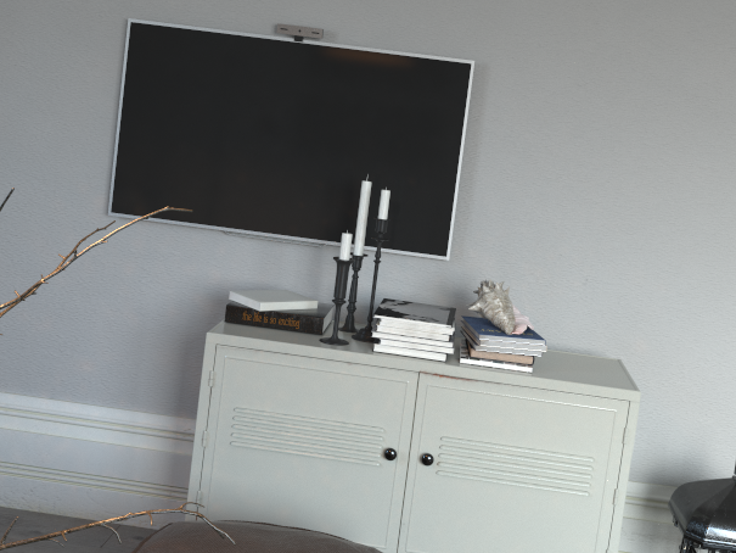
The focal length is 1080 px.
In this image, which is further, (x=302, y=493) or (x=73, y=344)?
(x=73, y=344)

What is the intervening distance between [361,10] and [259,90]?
0.40m

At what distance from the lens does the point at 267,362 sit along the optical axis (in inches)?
113

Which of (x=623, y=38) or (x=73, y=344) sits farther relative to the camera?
(x=73, y=344)

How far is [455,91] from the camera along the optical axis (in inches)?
126

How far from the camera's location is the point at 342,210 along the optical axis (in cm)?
329

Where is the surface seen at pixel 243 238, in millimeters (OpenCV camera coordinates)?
(-385, -120, 3372)

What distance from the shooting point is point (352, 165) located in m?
3.27

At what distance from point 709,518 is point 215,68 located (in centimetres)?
190

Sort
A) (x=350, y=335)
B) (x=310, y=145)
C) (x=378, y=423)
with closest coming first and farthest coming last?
(x=378, y=423) < (x=350, y=335) < (x=310, y=145)

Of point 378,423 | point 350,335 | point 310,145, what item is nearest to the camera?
point 378,423

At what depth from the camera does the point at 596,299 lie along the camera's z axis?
3.29 meters

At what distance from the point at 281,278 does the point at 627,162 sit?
1.12 meters

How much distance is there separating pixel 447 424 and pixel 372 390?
0.21 meters

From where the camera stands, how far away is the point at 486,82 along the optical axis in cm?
323

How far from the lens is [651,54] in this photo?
3169mm

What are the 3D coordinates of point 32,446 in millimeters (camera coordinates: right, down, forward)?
(-1056, 531, 3491)

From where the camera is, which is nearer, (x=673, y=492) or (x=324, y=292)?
(x=673, y=492)

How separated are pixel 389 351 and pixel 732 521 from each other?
3.24 ft

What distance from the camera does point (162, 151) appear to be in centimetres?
332

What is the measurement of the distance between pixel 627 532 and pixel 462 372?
3.02 feet

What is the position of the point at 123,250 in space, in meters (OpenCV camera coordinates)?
(-0.77, -0.08, 3.41)

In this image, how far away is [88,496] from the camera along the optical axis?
3.50m
